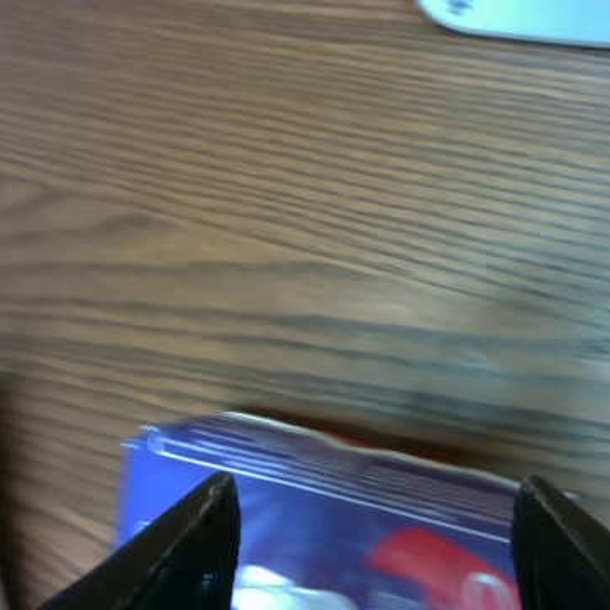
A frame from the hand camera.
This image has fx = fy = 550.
- The gripper tips — how far from the white barcode scanner at <609, 24>?
- ~0.162 m.
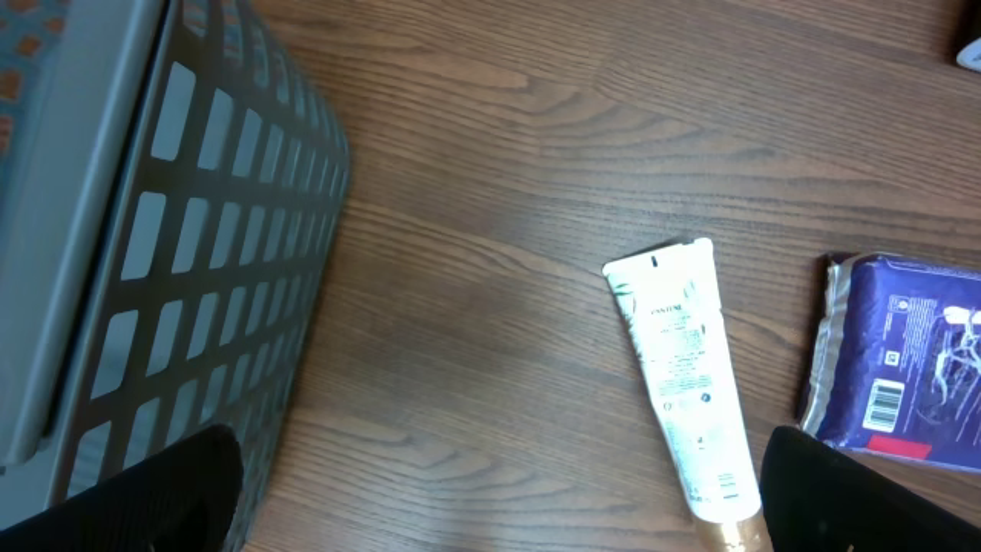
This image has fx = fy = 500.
- The gripper tips — how far from the grey plastic grid-walled basket at <203, 270>?
- ~0.139 m.
